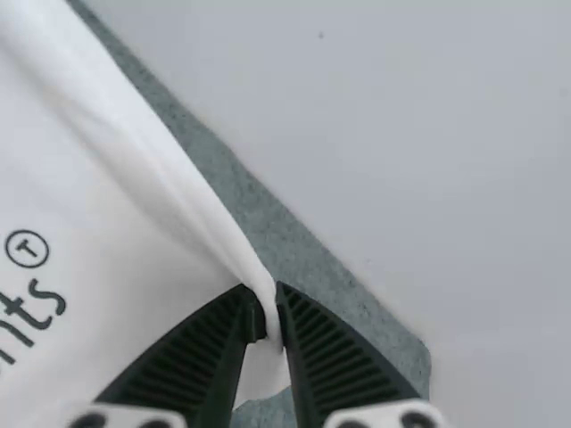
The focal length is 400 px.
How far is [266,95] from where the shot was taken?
1.106 feet

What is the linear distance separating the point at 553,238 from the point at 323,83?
24.6cm

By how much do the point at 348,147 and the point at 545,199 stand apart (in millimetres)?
170

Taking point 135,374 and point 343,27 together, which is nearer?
point 135,374

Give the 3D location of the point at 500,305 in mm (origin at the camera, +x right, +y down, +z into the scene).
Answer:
(229, 101, 450)

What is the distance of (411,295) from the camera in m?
0.478

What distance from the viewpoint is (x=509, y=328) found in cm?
44.0

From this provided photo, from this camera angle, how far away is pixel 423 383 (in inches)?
19.59

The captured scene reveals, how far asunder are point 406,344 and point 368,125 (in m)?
0.308

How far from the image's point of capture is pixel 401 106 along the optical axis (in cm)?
31.7

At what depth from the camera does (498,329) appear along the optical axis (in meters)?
0.451

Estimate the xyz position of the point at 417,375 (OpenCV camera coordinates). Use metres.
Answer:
(0.153, 0.200, 0.500)

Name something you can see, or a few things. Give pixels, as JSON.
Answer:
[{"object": "white shirt", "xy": [99, 242]}]

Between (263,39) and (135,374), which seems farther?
(263,39)

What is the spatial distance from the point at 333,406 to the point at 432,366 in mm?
486

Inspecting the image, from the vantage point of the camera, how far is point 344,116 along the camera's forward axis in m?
0.334

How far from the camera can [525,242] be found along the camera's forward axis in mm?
376

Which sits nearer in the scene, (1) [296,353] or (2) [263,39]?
(1) [296,353]
